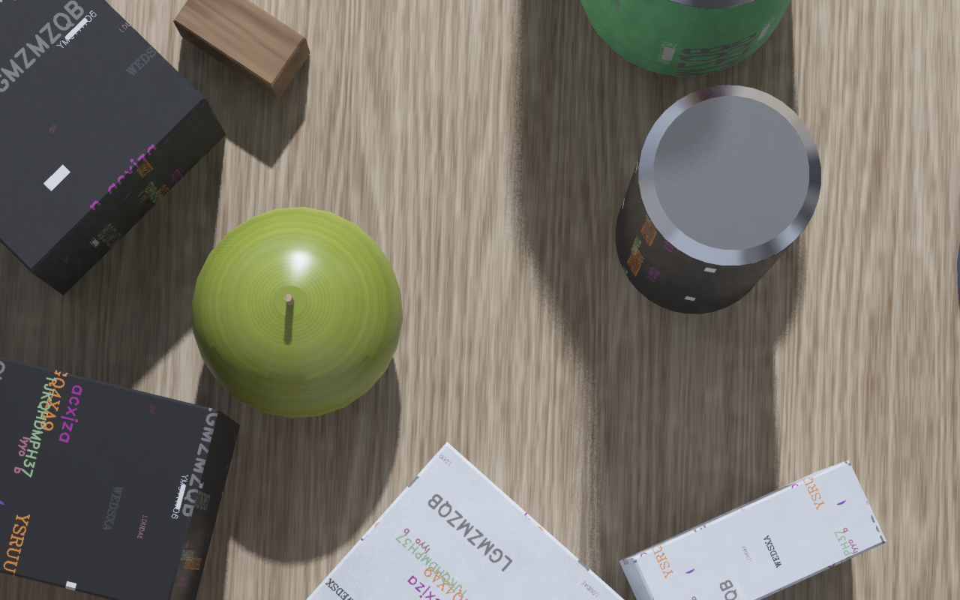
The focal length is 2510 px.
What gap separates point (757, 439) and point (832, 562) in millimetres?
88

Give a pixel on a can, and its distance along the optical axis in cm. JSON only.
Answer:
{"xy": [716, 198], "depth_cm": 72.0}

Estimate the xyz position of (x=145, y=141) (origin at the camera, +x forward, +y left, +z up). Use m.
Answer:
(0.794, 0.106, 0.050)

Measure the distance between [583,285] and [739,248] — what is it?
140 mm

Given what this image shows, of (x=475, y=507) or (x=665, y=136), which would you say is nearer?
(x=475, y=507)

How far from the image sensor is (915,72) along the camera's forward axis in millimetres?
861

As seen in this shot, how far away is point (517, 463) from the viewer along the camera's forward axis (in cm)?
84.5

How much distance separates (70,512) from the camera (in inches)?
30.39

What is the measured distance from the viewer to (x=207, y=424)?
2.543ft

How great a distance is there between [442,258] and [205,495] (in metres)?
0.121

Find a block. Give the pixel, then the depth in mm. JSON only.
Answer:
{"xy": [244, 41], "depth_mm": 836}

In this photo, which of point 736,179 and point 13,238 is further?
point 13,238

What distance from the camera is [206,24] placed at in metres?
0.837

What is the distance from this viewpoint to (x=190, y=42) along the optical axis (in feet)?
2.824

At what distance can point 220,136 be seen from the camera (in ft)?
2.801

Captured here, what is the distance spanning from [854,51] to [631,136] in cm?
8.3

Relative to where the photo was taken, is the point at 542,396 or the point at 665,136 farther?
the point at 542,396

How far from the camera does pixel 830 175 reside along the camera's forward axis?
0.856 m

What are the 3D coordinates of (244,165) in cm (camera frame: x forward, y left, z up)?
(85.7, 8.0, 4.6)
